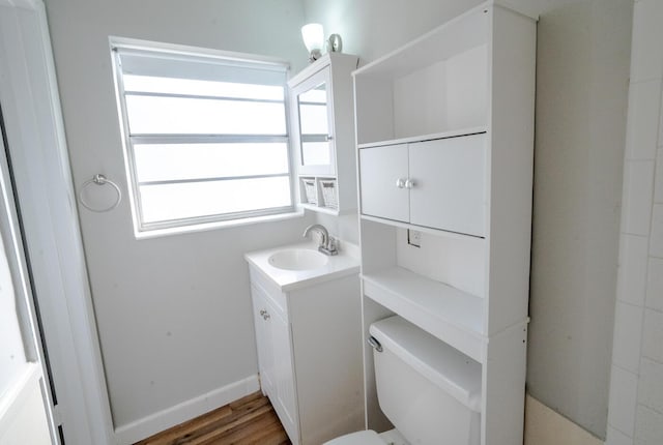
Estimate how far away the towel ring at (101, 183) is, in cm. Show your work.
Edge pixels: (78, 195), (122, 195)
Real size ~ 22.7 cm
Apparent size = 122 - 78 = 44 px
Focal length ~ 320 px
Depth = focal length * real size / apparent size = 320 * 22.7 / 44 = 165.1 cm
